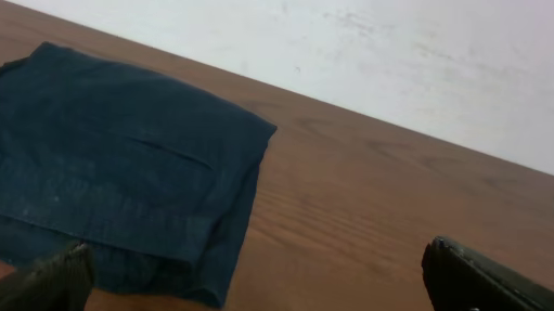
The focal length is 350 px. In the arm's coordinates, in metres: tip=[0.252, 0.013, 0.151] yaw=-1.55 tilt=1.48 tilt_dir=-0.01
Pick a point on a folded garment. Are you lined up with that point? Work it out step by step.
Folded garment: at (95, 176)
Where the gripper would land if lowered vertically: below the picture
Offset right in the picture ~ -0.092 m
Offset up in the picture ~ 0.148 m
Picture right, in the arm's axes = (cos(yaw), sin(yaw)) = (cos(-1.55), sin(-1.55)) = (0.021, -1.000)
Picture up, in the arm's axes = (-sin(yaw), cos(yaw)) = (1.000, 0.021)
Move = offset right * picture right + offset up * picture up = -0.092 * (0.021, -1.000) + 0.148 * (1.000, 0.021) = (0.146, 0.095) m
Target = tip + move = (0.252, 0.013) + (0.146, 0.095) = (0.398, 0.108) m
Distance to move = sqrt(0.146**2 + 0.095**2) = 0.174 m
Lined up (within 0.02 m)? 0.174 >= 0.02, so no
